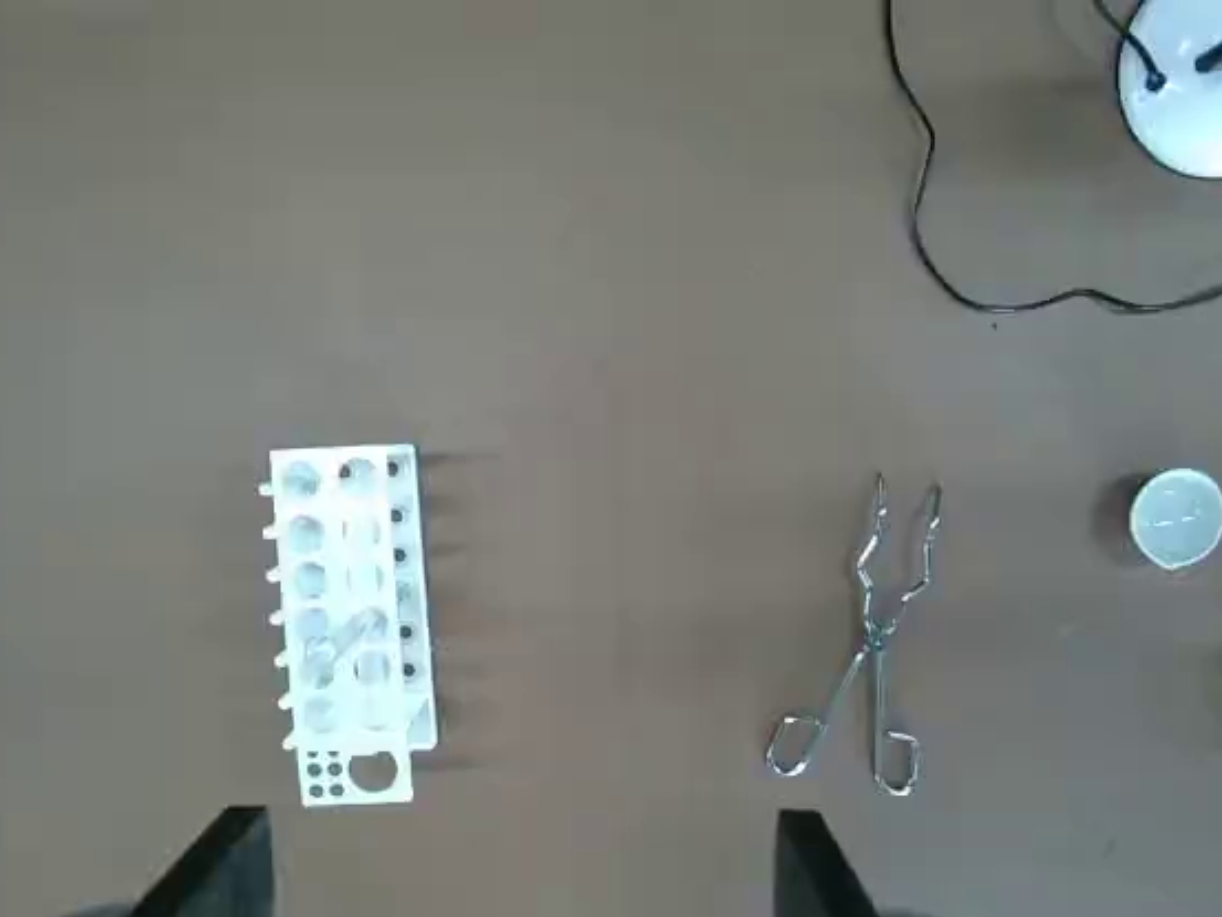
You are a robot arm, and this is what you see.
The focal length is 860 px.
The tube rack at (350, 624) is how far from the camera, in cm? 52.0 centimetres
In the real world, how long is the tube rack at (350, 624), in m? 0.220 metres
